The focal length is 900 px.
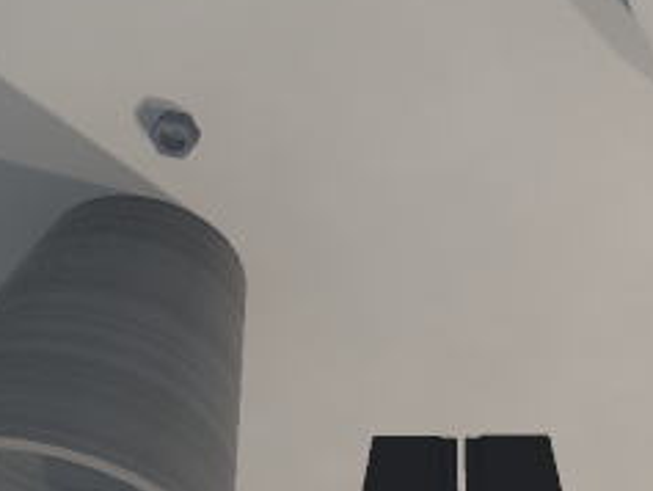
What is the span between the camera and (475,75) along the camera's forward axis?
0.197m

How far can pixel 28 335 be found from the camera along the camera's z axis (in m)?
0.183

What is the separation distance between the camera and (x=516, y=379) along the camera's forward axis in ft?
0.850

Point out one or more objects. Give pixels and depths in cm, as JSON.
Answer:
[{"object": "cup", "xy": [86, 387], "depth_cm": 17.3}, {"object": "nut", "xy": [169, 142], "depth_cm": 21.5}]

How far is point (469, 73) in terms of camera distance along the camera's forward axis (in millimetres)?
196

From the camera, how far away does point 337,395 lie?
0.889 feet
